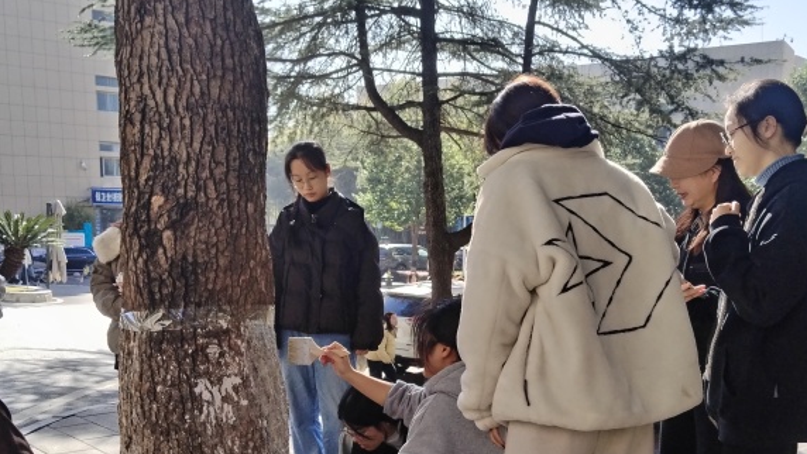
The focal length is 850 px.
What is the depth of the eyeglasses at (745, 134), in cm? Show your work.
Endpoints: (725, 137), (760, 137)
Real span: about 9.3 cm
Apparent span = 760 - 725 = 35 px
Distance = focal length * real span / apparent span = 850 * 9.3 / 35 = 225.9 cm
